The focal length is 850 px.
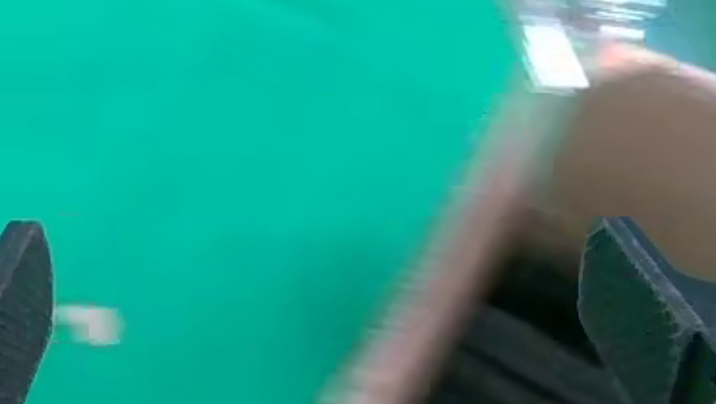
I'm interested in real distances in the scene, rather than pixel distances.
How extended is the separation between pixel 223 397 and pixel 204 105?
0.156 m

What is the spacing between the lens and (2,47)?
47.8 cm

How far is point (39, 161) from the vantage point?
45.9 centimetres

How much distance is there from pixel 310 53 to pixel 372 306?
140mm

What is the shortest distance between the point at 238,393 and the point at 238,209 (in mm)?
94

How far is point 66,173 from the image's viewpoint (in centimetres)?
45.6

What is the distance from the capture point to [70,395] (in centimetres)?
43.1

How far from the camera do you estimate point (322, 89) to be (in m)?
0.449

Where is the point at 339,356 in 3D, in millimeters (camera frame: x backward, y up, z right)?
(-417, -76, -10)

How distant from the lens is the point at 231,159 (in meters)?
0.446

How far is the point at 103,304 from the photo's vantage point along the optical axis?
438mm

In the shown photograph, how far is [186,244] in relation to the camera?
43.9 cm

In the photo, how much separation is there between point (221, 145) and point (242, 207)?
0.120 ft

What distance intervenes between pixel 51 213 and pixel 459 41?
0.239 meters

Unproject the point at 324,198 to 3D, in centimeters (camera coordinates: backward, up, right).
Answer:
(-43.5, 0.2, -1.9)

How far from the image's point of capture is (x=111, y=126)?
18.07 inches

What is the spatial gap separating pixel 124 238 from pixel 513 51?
0.226 m

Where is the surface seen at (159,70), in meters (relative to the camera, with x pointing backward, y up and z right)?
(-0.462, 0.074, -0.112)
